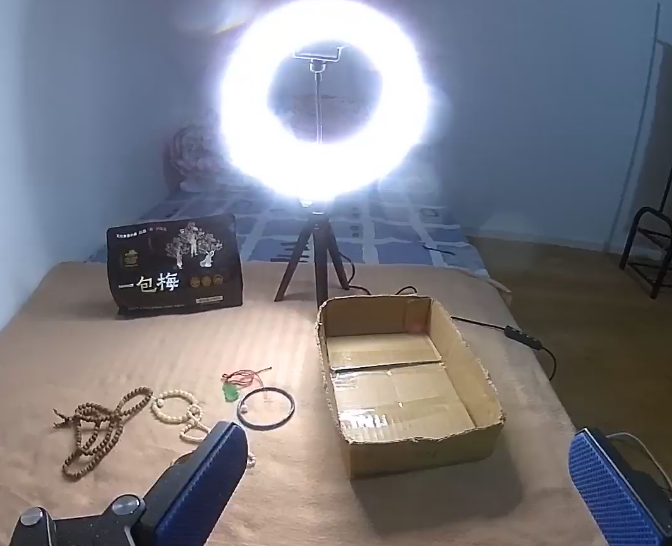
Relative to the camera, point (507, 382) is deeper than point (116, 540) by 16.9in.
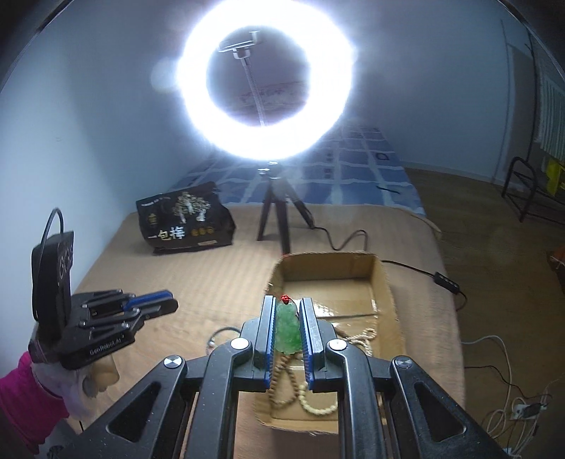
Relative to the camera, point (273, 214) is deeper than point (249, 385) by 19.6in.
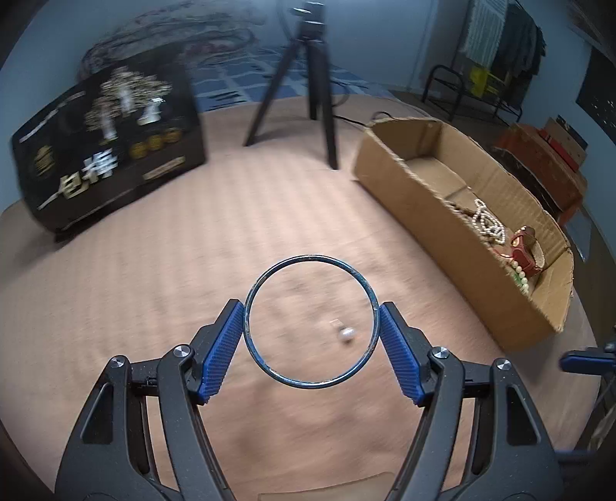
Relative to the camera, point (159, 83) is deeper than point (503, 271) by 1.7in.
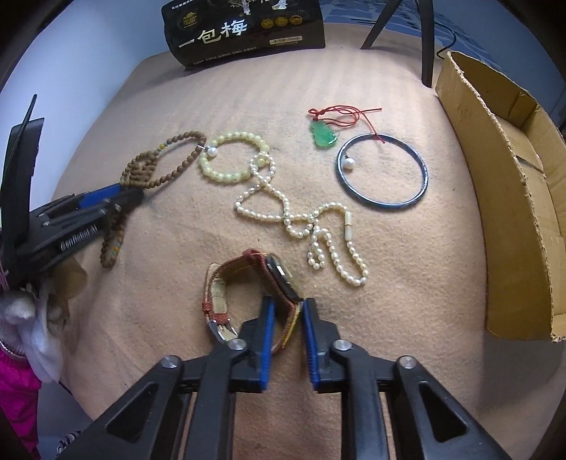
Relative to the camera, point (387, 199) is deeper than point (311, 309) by 1.0in.
